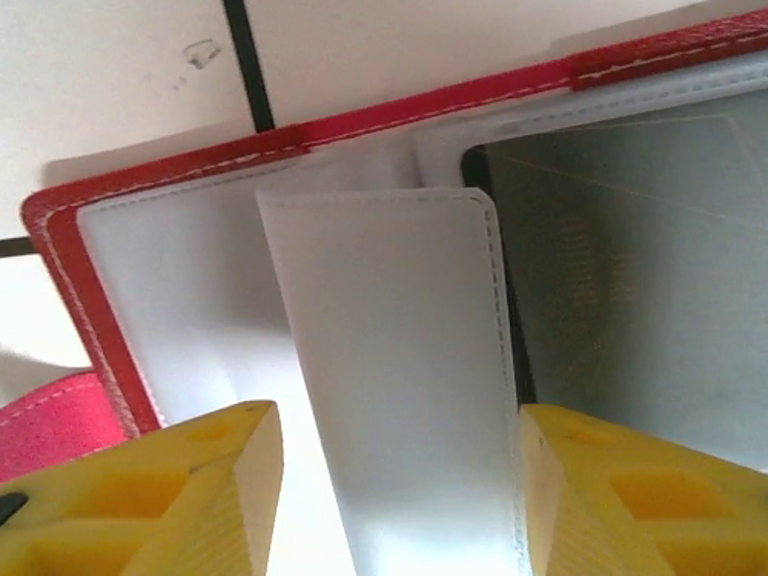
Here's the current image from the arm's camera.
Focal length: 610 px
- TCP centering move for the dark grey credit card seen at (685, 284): Right: 4 cm / up: 2 cm
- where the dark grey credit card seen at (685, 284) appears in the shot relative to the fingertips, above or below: Above
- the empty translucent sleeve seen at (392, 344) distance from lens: 9 cm
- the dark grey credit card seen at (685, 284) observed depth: 9 cm
